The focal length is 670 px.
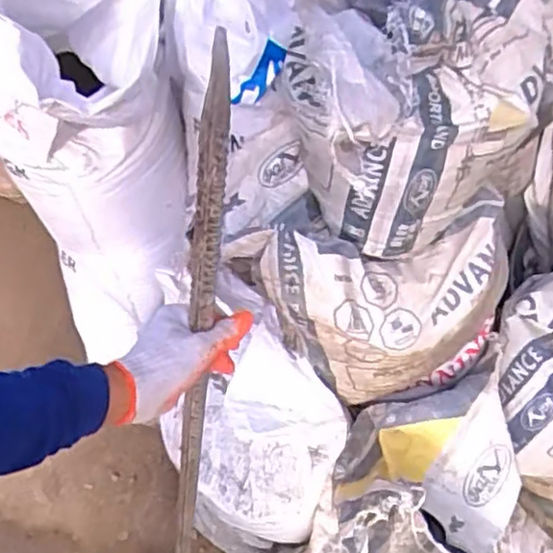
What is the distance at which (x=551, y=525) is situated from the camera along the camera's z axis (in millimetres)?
1023

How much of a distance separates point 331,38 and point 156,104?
0.52 metres

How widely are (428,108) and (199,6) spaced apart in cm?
32.0

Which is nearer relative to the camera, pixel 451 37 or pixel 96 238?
pixel 451 37

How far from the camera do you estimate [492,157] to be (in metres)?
0.77

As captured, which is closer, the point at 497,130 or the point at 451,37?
the point at 451,37

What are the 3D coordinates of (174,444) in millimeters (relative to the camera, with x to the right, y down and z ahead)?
(-154, 255, 1023)

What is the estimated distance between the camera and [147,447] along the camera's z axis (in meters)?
1.43

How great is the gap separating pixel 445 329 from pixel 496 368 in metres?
0.14

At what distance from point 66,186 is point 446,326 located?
0.56 metres

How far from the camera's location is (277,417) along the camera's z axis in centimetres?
91.2

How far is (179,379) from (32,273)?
4.123 feet

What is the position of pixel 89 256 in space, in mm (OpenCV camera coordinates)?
(-299, -32, 1099)

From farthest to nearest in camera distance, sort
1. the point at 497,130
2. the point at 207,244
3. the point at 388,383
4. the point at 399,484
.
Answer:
the point at 388,383, the point at 399,484, the point at 497,130, the point at 207,244

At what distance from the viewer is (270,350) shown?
3.196 ft

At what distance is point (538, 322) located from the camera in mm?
938

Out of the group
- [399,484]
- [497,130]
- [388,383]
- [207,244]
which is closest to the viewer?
[207,244]

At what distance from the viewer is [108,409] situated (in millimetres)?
577

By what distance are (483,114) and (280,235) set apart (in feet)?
0.85

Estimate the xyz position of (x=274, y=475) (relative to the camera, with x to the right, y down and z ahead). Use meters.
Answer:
(-0.002, 0.281, 0.943)

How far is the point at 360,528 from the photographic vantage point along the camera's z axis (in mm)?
779

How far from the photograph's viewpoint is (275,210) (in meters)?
0.89

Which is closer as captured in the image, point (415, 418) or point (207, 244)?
point (207, 244)
